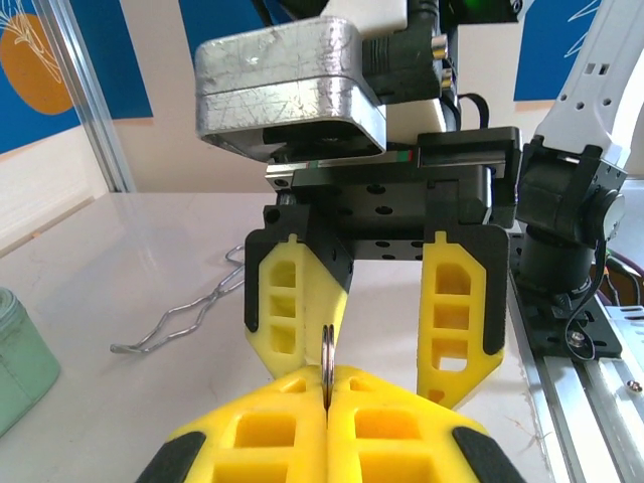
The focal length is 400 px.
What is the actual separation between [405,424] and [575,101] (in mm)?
346

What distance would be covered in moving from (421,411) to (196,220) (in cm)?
61.3

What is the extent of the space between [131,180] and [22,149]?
0.218 metres

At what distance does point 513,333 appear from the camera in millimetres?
364

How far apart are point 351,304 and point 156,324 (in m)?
0.211

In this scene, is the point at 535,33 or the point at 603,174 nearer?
the point at 603,174

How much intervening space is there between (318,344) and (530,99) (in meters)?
0.618

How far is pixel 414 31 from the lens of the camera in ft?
0.283

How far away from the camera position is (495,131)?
0.131 m

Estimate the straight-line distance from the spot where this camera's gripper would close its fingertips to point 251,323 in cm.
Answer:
6.0

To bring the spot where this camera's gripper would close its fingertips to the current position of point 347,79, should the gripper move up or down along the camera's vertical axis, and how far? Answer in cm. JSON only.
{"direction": "up", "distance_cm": 6.9}

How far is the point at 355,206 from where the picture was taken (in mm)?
154

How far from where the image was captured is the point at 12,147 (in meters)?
0.646

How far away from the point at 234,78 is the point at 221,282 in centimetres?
40.5

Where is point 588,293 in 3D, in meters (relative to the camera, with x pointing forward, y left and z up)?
(0.365, -0.247, -0.049)

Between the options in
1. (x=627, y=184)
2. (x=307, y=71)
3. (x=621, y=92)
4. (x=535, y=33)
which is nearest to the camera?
(x=307, y=71)

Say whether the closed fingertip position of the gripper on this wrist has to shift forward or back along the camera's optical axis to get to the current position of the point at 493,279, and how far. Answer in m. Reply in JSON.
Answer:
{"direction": "forward", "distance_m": 0.026}

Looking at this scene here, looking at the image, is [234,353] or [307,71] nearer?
[307,71]

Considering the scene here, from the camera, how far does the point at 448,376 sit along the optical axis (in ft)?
0.398

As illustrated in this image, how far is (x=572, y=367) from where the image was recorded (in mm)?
326

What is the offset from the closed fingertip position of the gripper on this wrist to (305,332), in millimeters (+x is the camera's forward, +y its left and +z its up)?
(47, 8, 2)

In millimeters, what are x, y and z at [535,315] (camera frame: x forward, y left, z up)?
(369, -200, -70)

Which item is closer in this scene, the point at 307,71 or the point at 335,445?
the point at 335,445

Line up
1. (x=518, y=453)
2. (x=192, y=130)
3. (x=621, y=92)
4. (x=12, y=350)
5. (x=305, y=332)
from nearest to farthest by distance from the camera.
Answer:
1. (x=305, y=332)
2. (x=518, y=453)
3. (x=621, y=92)
4. (x=12, y=350)
5. (x=192, y=130)

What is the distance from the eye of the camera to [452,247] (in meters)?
0.124

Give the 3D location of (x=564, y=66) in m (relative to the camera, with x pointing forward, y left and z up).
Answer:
(0.577, -0.356, 0.257)

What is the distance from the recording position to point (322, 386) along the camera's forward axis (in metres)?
0.080
